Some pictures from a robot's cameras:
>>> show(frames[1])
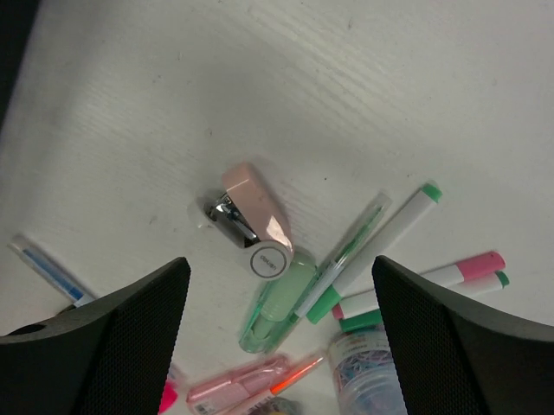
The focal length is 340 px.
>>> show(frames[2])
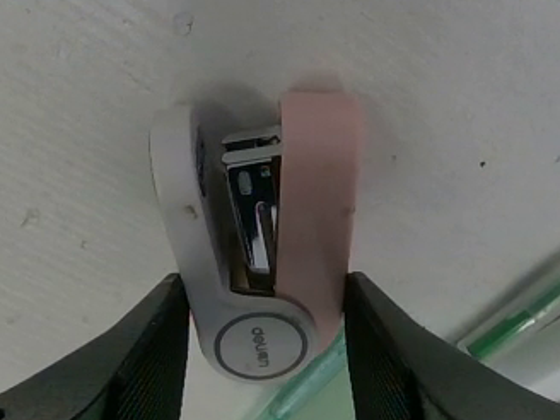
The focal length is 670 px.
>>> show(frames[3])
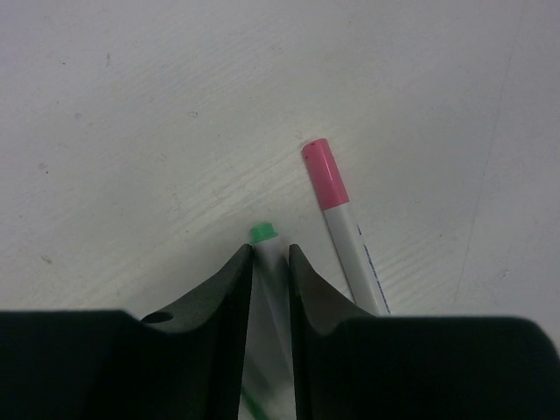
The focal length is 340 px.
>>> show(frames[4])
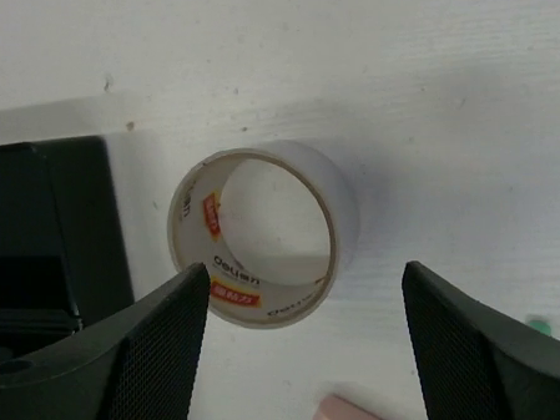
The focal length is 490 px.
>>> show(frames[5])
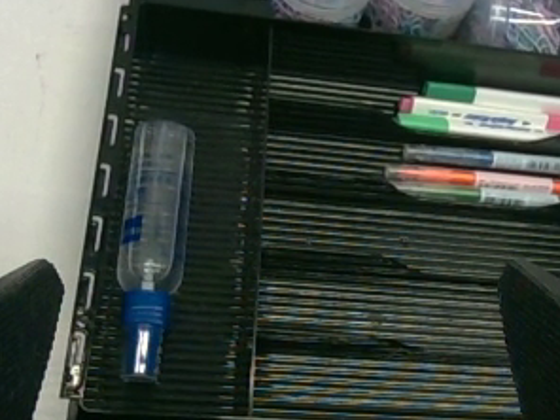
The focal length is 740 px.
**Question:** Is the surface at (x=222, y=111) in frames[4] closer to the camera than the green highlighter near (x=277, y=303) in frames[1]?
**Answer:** No.

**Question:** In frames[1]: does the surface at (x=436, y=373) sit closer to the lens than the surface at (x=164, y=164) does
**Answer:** Yes.

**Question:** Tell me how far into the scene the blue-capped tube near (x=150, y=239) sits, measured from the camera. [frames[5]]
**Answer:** 36.4 centimeters.

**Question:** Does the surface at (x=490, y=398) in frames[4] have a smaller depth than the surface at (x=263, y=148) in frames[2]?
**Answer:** Yes.

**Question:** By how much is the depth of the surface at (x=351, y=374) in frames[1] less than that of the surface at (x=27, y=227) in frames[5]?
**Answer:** 16.6 centimeters.

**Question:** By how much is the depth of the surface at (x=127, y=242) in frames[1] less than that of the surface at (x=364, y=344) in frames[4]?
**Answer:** 4.9 centimeters.

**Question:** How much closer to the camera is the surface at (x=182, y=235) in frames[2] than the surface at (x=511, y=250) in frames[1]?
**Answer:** 10.4 centimeters.

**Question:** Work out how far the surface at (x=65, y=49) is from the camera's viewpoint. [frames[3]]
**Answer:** 14.7 centimeters.

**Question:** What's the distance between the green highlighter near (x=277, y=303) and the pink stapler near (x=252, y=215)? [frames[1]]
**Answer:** 7.2 centimeters.

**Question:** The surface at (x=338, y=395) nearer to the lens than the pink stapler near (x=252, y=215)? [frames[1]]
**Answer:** No.

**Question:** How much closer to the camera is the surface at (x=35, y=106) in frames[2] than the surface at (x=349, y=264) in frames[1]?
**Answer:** 8.3 centimeters.

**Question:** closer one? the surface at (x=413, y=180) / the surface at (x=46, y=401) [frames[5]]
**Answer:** The surface at (x=46, y=401).

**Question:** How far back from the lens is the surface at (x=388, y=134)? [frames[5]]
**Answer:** 43.0 centimeters.

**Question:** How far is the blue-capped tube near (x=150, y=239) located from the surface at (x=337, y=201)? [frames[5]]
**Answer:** 10.9 centimeters.

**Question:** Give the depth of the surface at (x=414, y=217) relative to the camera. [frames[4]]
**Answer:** 23.9 centimeters.

